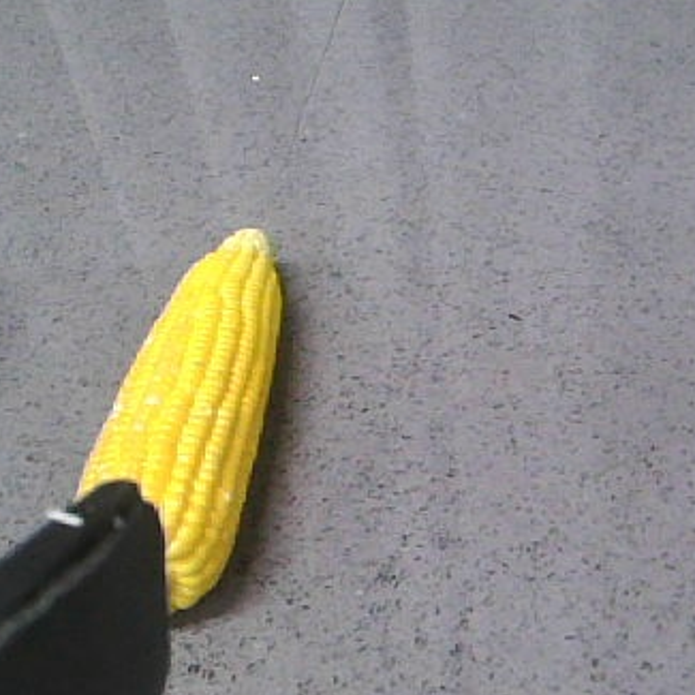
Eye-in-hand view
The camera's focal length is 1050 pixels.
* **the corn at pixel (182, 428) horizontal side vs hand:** left
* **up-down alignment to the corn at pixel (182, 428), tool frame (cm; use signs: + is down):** 9.8
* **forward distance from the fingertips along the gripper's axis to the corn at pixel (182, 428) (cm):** 19.8
